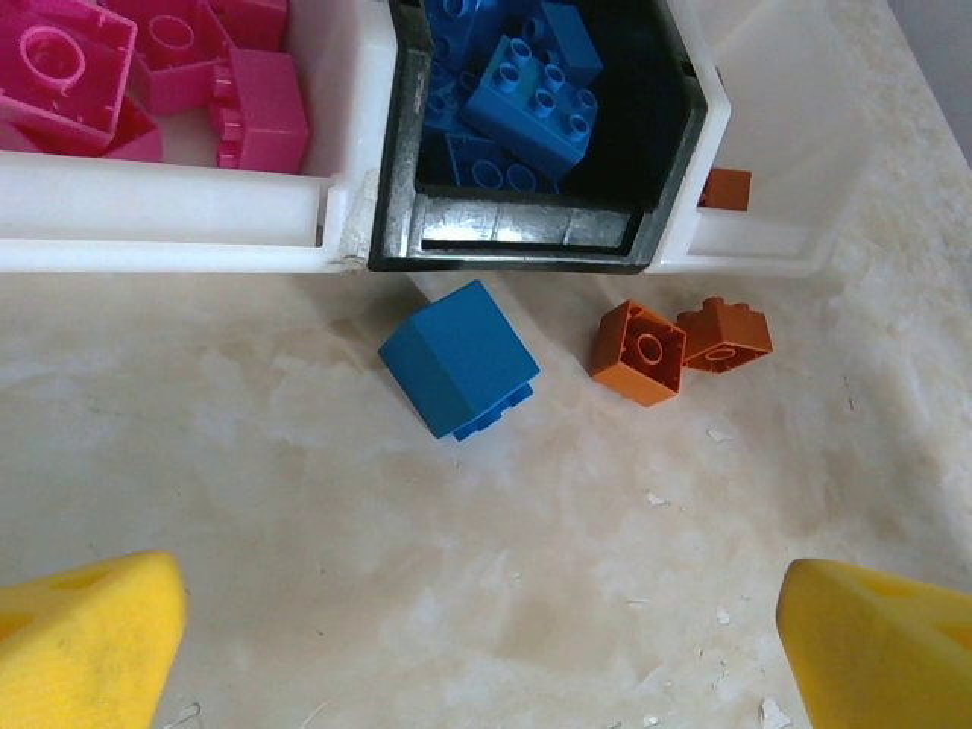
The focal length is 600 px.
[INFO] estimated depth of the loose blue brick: 18.9 centimeters
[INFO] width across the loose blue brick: 4.3 centimeters
